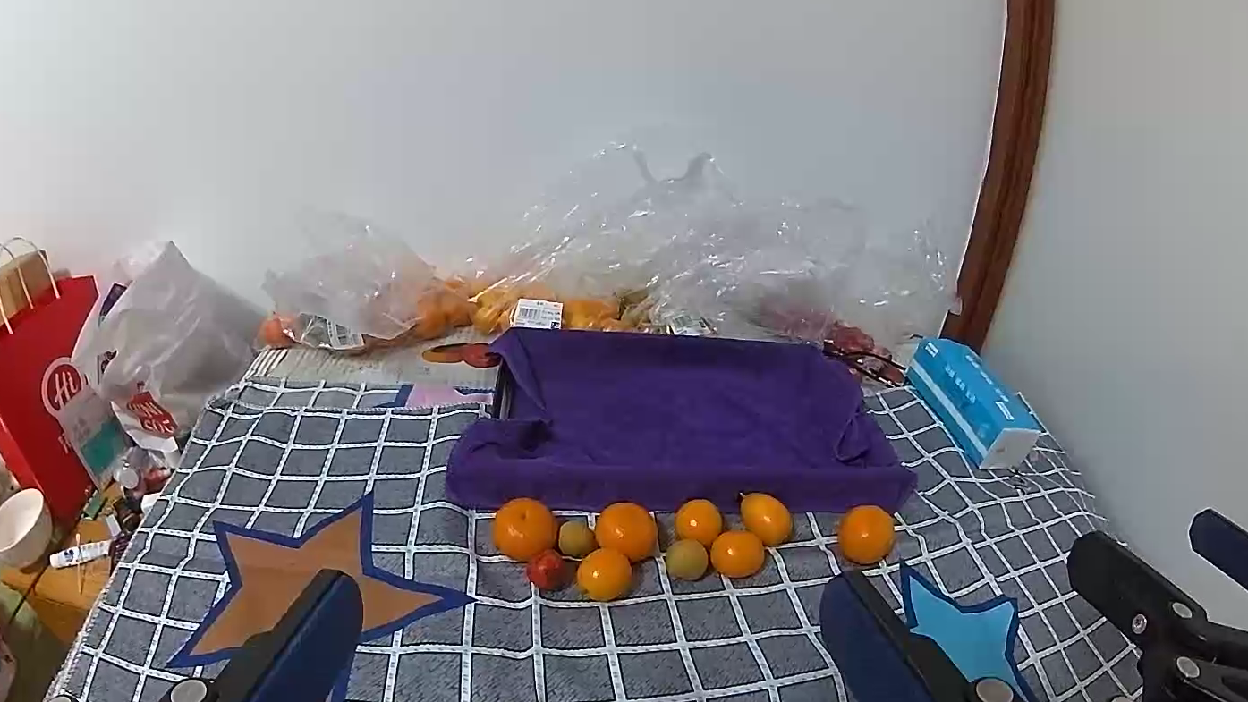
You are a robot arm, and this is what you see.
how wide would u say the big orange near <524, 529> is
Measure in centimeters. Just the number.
4.1
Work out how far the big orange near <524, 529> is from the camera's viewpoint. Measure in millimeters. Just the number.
337
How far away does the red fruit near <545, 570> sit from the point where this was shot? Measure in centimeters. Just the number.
32.0
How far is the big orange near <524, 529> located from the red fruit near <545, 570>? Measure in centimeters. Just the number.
3.0
